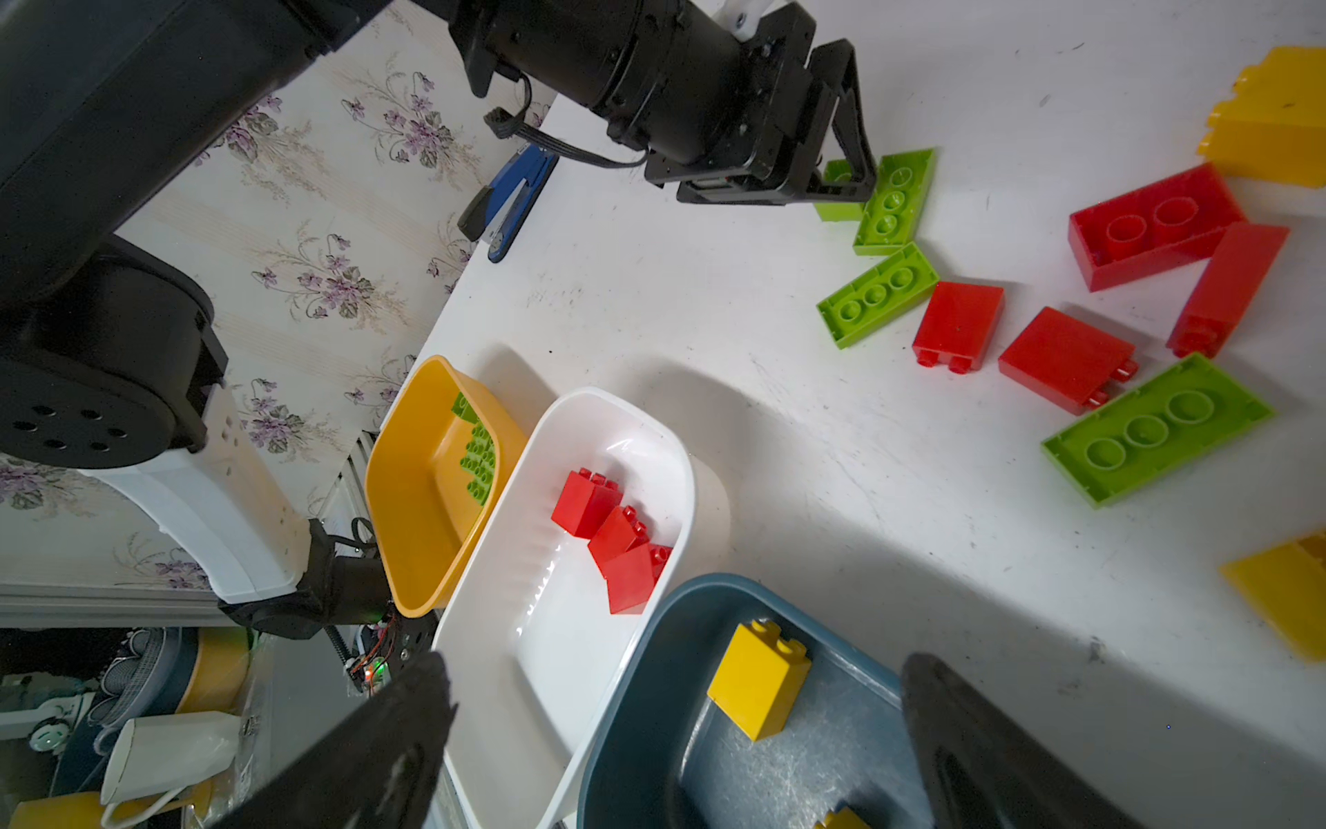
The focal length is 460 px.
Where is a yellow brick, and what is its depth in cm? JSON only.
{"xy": [762, 671], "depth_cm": 22.9}
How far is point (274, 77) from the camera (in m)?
0.17
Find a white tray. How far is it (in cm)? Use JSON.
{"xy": [532, 640], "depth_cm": 37.7}
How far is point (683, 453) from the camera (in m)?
0.26
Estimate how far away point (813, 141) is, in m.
0.23
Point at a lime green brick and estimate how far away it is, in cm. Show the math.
Position in the image: (891, 220)
Edge pixels: (878, 255), (912, 152)
Apparent size = √((912 − 878)² + (255 − 152)²) = 108 px
Physical size ≈ 7.0 cm
Distance from the camera = focal length × physical size / apparent size = 460 × 7.0 / 108 = 29.8 cm
